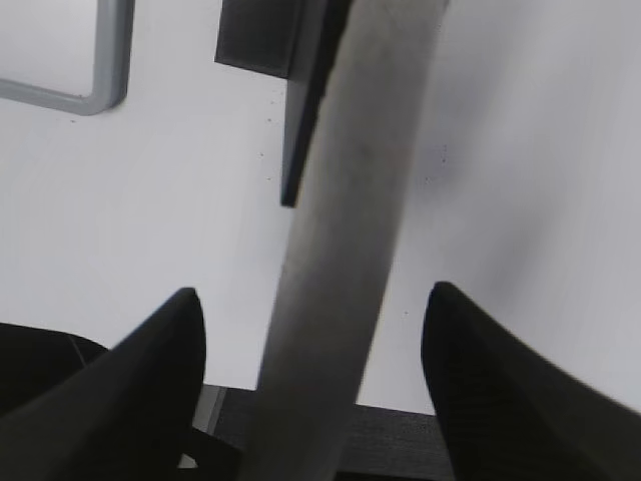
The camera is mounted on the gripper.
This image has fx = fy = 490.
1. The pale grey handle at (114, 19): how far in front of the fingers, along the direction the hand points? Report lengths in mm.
About 106 millimeters along the axis.
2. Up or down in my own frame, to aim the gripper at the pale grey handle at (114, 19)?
It's up in the gripper's frame.
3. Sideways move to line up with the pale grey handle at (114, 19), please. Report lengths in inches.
That's 3.0 inches to the left.
